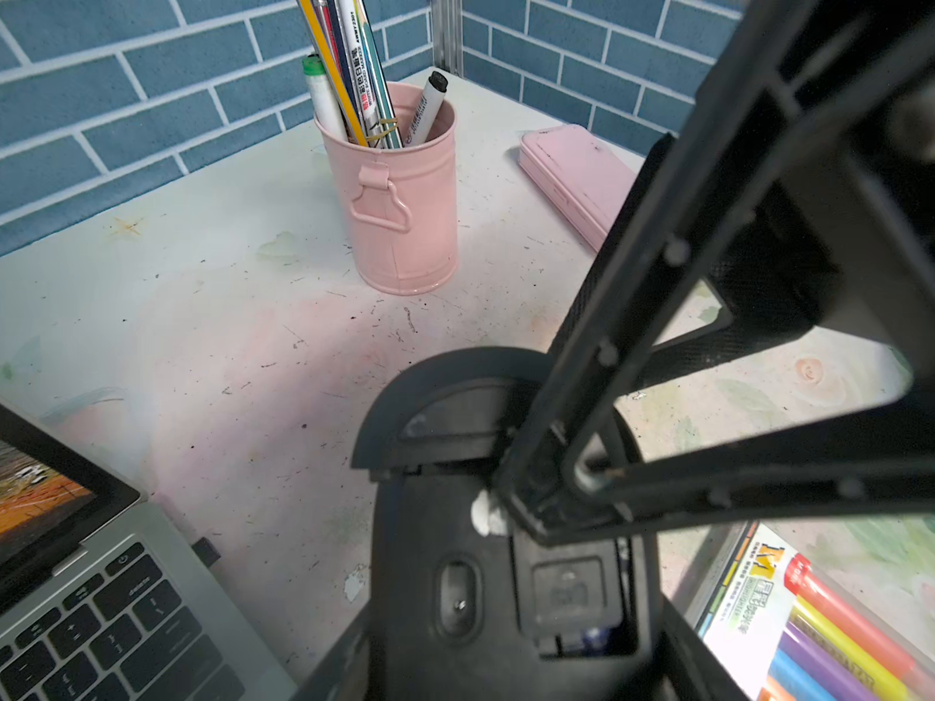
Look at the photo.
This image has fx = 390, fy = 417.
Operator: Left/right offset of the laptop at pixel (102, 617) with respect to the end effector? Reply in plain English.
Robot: Around 20.7 centimetres left.
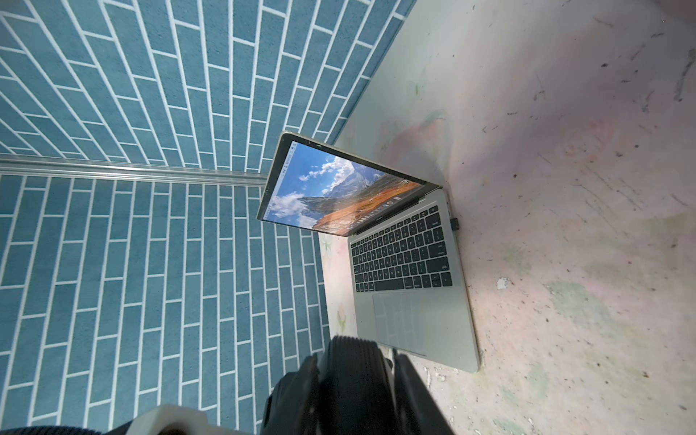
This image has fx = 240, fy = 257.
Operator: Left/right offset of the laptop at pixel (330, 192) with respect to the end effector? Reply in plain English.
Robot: Around 3.3 centimetres left.
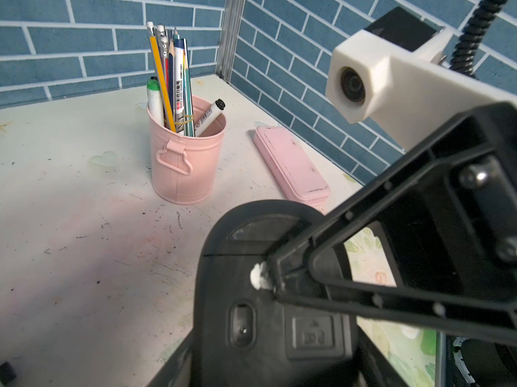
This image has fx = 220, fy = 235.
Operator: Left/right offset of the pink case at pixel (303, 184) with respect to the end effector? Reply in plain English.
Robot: Around 5.2 centimetres right.
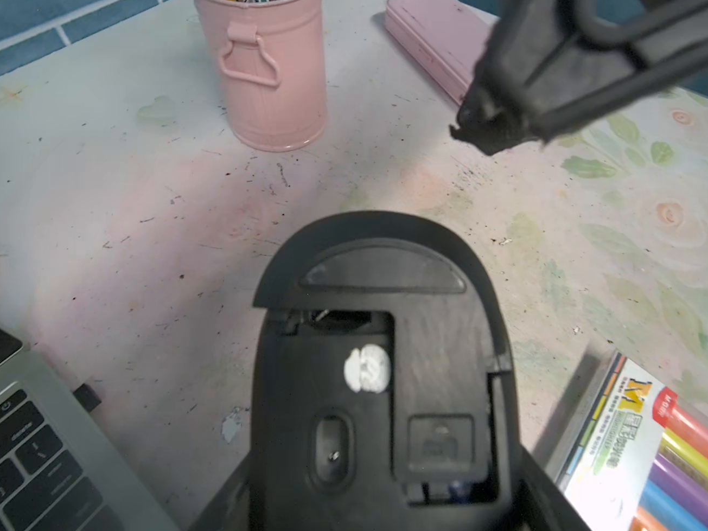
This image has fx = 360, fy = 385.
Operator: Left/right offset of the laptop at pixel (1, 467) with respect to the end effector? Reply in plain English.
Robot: Around 19.5 centimetres left.
